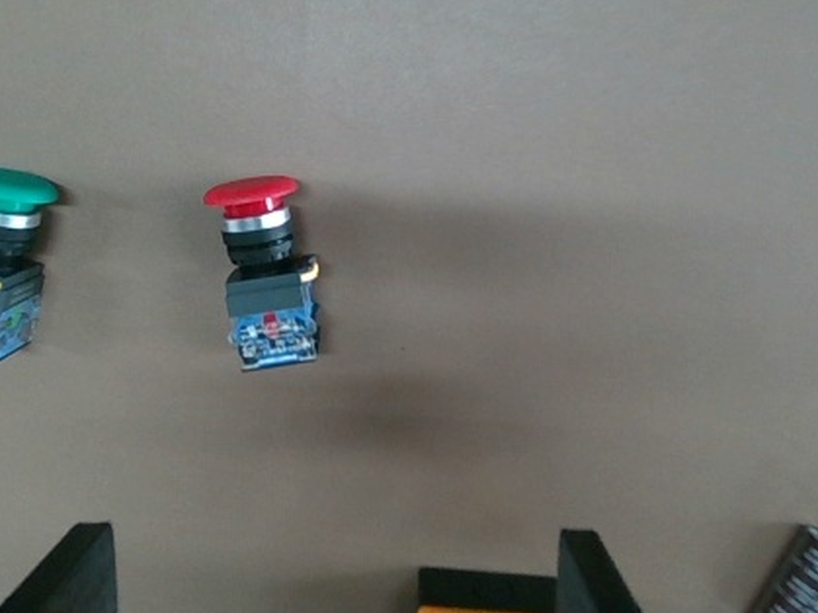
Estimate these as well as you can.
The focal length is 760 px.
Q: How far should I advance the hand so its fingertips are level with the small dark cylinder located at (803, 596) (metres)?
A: Looks like 0.169 metres.
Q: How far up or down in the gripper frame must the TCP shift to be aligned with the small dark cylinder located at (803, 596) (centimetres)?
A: It's 11.1 centimetres down.
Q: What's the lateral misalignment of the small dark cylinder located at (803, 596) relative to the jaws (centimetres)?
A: Roughly 20.2 centimetres to the right.
